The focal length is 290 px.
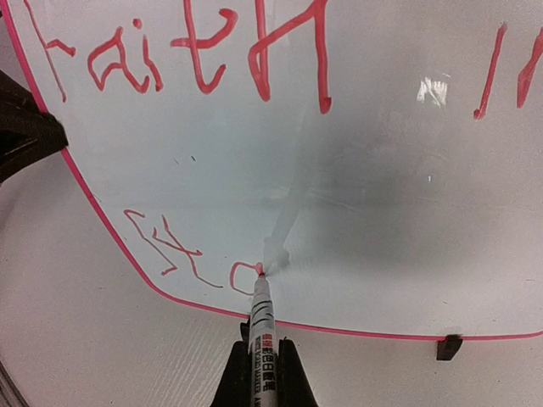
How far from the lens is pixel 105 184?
5.58 inches

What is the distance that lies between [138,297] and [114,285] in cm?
3.4

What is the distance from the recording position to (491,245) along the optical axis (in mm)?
105

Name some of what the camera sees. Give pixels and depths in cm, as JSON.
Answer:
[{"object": "board", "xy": [382, 213], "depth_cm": 10.9}, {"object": "marker", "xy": [260, 309], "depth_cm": 11.8}]

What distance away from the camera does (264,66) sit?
81 mm

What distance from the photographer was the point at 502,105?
2.61 inches

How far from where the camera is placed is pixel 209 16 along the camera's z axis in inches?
2.88

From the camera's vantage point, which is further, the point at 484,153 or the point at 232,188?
the point at 232,188

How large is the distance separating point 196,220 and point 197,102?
0.065 metres

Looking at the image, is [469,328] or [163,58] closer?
[163,58]

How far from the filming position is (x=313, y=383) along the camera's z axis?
0.204 meters

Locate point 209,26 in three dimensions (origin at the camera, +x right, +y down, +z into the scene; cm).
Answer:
(-1.7, -5.3, 7.5)

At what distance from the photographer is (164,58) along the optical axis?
8.6 cm

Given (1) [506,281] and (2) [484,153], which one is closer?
(2) [484,153]

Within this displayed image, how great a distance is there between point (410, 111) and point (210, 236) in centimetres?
11.1

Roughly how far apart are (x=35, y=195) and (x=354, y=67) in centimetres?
47.0

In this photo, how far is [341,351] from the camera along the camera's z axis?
210 millimetres

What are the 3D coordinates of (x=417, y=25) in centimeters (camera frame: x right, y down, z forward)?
(4.0, -4.7, 6.1)
